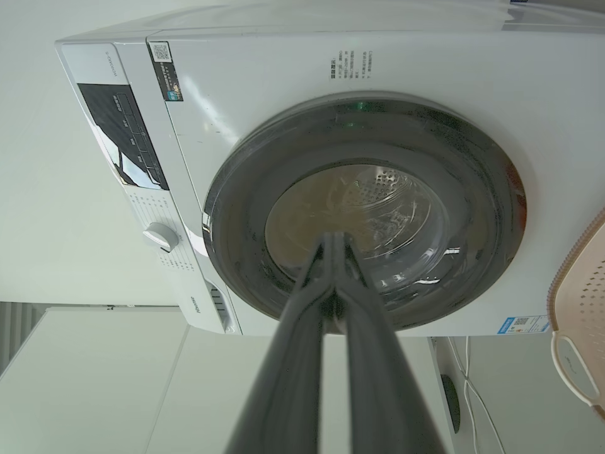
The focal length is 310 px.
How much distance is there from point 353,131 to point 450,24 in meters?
0.170

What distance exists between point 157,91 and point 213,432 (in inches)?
50.91

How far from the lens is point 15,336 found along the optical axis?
176.5 cm

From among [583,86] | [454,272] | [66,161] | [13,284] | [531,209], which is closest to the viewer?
[583,86]

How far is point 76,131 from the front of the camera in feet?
3.527

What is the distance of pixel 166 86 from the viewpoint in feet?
1.255

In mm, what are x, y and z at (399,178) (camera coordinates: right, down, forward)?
(151, -76, 476)

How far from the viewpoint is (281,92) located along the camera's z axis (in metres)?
0.373

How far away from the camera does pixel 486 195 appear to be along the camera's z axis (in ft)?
1.319

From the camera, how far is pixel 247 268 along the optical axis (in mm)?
543

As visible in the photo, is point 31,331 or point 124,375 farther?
point 31,331

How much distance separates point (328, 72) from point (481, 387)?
1209 millimetres

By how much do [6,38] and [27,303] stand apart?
152.5 centimetres

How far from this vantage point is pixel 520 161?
40.5cm

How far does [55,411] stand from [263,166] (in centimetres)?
160.3

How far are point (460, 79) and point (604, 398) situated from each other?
1.604 feet

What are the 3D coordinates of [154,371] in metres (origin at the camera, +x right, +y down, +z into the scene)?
(-0.665, 0.649, 1.451)

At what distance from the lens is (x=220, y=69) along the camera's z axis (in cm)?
36.3

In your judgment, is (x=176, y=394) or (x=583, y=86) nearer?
(x=583, y=86)

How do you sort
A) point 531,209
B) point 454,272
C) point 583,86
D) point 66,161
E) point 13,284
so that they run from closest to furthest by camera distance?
point 583,86, point 531,209, point 454,272, point 66,161, point 13,284

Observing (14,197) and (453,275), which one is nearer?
(453,275)

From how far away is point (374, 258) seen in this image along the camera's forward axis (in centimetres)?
60.9

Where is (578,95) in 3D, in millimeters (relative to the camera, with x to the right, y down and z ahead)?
(339, -162, 345)
